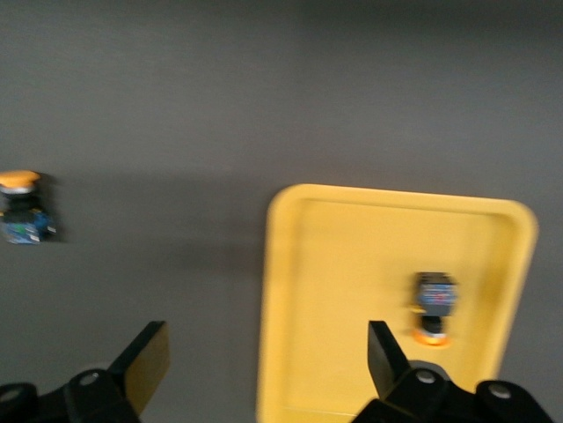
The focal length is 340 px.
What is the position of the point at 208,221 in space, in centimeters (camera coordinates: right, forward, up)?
(-8.6, 38.8, -1.0)

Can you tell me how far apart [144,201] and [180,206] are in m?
0.042

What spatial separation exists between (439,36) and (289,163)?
18.8cm

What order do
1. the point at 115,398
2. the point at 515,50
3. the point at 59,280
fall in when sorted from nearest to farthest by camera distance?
the point at 115,398 < the point at 515,50 < the point at 59,280

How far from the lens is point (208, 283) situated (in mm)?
409

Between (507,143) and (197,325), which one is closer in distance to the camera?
(507,143)

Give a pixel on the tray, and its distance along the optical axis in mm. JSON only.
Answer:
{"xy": [352, 265], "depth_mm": 387}

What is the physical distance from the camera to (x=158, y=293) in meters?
0.418

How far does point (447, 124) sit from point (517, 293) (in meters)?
0.214

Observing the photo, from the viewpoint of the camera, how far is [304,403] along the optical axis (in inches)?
17.49

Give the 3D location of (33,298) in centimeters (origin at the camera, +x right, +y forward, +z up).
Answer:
(-32.1, 43.2, -11.0)

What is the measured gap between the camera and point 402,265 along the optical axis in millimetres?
384

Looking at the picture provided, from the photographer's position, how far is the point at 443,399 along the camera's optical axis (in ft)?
0.311

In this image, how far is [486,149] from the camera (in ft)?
1.134

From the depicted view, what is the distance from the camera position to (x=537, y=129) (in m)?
0.338

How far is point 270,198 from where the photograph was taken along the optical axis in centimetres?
37.5

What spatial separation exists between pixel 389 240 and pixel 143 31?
0.335m

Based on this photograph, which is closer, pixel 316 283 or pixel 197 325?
pixel 316 283
